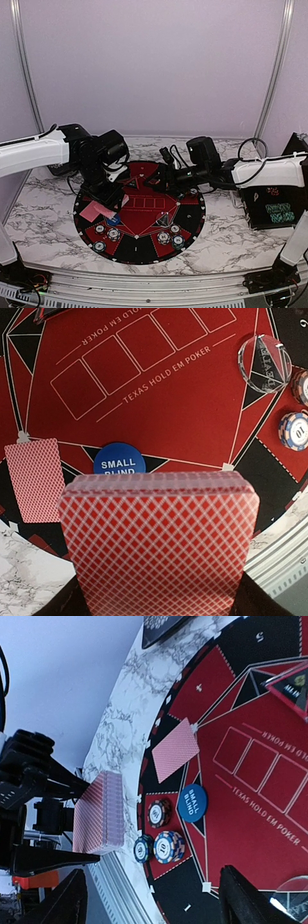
forward gap from fingertips along the gripper's pointing direction to the card near x=176, y=749:
23.8 centimetres.
sensor-to-deck near x=99, y=812 distance:
16.5 centimetres.
